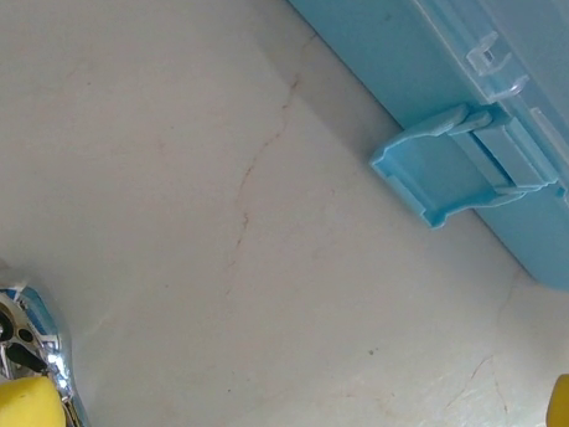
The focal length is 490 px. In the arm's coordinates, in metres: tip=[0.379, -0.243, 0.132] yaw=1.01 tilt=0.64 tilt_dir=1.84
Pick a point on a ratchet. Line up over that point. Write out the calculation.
Ratchet: pixel (21, 339)
Going straight down, the gripper lands at: (178, 311)
Gap right in the image: about -0.054 m
Gap up in the image: about -0.002 m
Image right, in the arm's axes = (cos(yaw), sin(yaw)) = (cos(1.01), sin(1.01)) = (0.532, 0.847)
Image up, in the arm's axes = (-sin(yaw), cos(yaw)) = (-0.847, 0.532)
Move = gap right * image right + gap up * image up = -0.054 * (0.532, 0.847) + (-0.002) * (-0.847, 0.532) = (-0.027, -0.047) m
Target = tip + move = (0.379, -0.243) + (-0.027, -0.047) = (0.352, -0.290) m
Distance to move = sqrt((-0.027)^2 + (-0.047)^2) = 0.054 m
Lined up before moving (within 0.02 m)? 0.054 >= 0.02, so no
